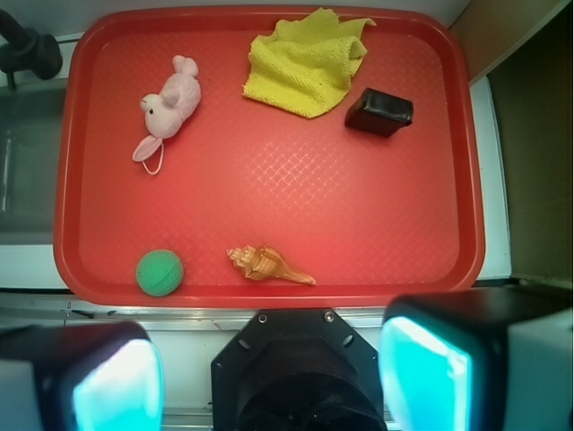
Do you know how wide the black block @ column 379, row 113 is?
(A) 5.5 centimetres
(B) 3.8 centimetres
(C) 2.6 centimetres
(A)
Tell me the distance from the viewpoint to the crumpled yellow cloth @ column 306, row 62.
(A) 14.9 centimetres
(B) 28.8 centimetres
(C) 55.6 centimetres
(B)
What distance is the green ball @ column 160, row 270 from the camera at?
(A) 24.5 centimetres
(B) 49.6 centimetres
(A)
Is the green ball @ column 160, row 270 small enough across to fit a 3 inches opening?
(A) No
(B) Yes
(B)
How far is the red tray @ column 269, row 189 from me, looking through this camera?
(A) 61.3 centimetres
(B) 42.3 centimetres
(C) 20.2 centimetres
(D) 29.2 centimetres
(D)
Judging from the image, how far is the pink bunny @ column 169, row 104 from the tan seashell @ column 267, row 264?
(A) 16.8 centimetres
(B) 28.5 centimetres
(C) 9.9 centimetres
(A)
